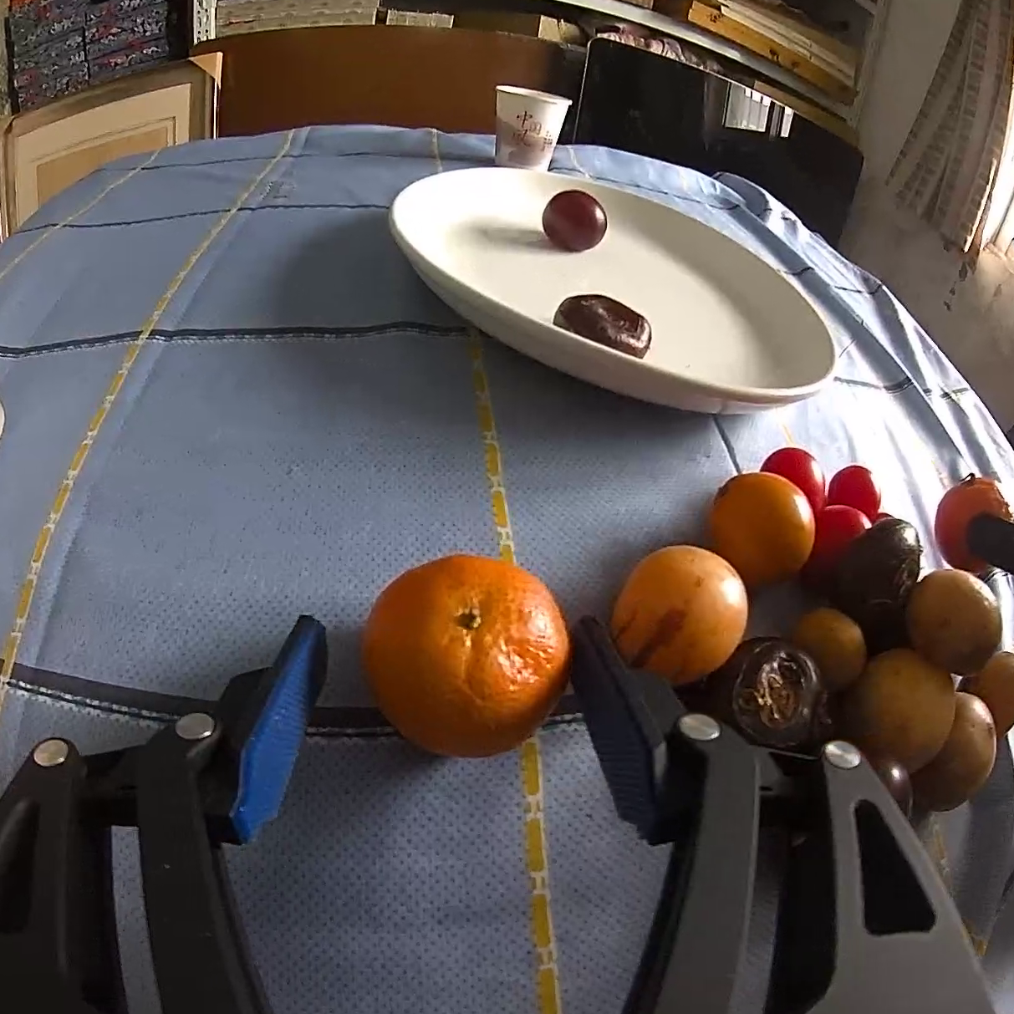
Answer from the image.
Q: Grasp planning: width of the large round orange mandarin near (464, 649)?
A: 0.043 meters
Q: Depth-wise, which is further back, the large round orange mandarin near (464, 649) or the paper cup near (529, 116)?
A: the paper cup
